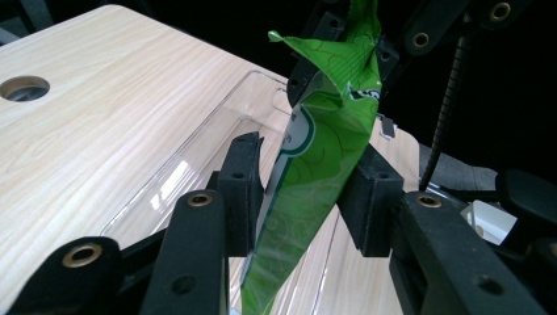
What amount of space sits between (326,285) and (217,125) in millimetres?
241

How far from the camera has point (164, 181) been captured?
31.5 cm

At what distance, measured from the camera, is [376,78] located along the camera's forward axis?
8.7 centimetres

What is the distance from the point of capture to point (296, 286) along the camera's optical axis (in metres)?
0.280

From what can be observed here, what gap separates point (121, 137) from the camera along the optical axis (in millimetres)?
337

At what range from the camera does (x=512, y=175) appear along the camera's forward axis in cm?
40.9

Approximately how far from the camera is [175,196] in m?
0.307

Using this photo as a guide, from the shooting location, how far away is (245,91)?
452 mm

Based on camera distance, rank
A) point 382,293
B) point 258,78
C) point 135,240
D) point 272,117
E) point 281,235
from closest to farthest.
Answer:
point 281,235, point 135,240, point 382,293, point 272,117, point 258,78

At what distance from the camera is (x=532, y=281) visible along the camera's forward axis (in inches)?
2.51

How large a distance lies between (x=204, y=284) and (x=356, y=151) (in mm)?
54

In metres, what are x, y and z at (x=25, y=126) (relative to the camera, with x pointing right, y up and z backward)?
(-0.279, 0.033, -0.313)

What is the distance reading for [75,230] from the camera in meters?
0.259

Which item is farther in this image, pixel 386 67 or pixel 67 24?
pixel 67 24

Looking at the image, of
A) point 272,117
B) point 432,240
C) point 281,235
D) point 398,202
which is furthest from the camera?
point 272,117

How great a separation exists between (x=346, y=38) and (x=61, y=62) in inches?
17.21

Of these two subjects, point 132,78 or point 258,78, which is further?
point 258,78

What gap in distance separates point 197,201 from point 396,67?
9.2 cm

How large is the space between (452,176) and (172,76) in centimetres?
140.1

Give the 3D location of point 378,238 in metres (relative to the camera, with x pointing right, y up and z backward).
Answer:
(0.031, -0.024, -0.085)

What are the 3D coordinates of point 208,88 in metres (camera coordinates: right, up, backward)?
(-0.105, 0.104, -0.434)

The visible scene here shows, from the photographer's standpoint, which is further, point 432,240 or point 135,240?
point 135,240

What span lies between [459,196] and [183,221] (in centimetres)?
151.1
